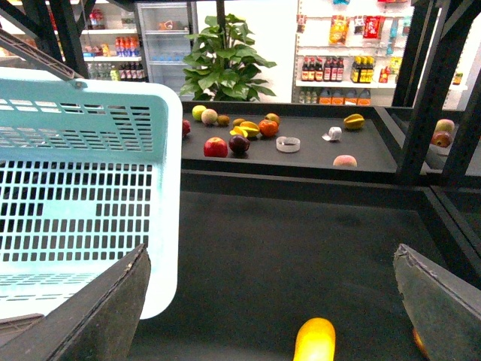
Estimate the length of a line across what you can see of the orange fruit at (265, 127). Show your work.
Real size ≈ 8.6 cm
Edge pixels: (259, 126), (277, 131)
Size in pixels = √((277 - 259)² + (131 - 126)²) = 19 px
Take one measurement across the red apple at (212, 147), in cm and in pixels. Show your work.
Real size ≈ 9.0 cm
Edge pixels: (204, 147), (228, 147)
Size in pixels = 228 - 204 = 24 px
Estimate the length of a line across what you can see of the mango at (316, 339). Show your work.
Real size ≈ 6.5 cm
Edge pixels: (296, 339), (335, 339)
Size in pixels = 335 - 296 = 39 px
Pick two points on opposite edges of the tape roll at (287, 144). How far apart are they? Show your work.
Real size ≈ 9.6 cm
Edge pixels: (276, 144), (300, 144)
Size in pixels = 300 - 276 = 24 px
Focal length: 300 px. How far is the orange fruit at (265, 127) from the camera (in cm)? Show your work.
Depth = focal length × real size / size in pixels = 300 × 8.6 / 19 = 135.8 cm
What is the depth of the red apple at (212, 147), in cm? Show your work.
Depth = focal length × real size / size in pixels = 300 × 9.0 / 24 = 112.5 cm
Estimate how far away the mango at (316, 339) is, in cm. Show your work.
Depth = focal length × real size / size in pixels = 300 × 6.5 / 39 = 50.0 cm
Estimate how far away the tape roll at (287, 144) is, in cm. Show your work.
Depth = focal length × real size / size in pixels = 300 × 9.6 / 24 = 120.0 cm
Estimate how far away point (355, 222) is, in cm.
81.0
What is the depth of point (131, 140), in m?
0.443
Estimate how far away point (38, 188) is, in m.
0.485
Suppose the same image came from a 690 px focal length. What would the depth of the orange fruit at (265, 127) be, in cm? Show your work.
Depth = focal length × real size / size in pixels = 690 × 8.6 / 19 = 312.3 cm
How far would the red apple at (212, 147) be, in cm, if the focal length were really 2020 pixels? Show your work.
Depth = focal length × real size / size in pixels = 2020 × 9.0 / 24 = 757.5 cm
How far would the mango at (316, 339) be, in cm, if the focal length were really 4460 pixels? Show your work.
Depth = focal length × real size / size in pixels = 4460 × 6.5 / 39 = 743.3 cm
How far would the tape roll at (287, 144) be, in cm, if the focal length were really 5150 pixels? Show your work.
Depth = focal length × real size / size in pixels = 5150 × 9.6 / 24 = 2060.0 cm
